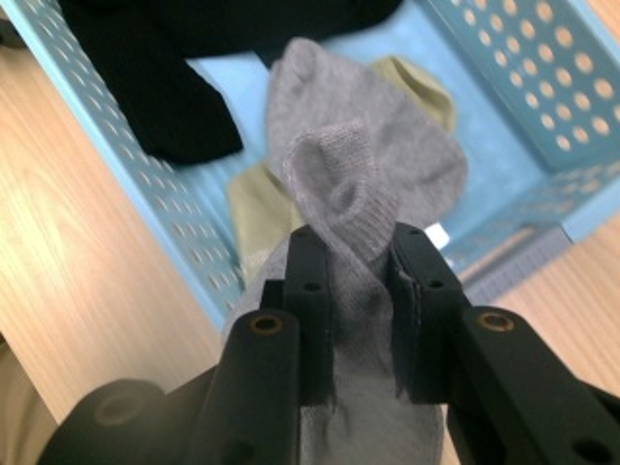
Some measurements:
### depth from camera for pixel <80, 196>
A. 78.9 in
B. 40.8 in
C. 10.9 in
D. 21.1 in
C.

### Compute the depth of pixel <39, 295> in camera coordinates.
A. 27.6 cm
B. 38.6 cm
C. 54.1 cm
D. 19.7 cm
A.

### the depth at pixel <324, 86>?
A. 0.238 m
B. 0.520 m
A.

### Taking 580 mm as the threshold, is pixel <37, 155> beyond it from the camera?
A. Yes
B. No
B.

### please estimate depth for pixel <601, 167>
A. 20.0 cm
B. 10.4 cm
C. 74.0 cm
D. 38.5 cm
A.

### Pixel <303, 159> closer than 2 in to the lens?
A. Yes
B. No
B.

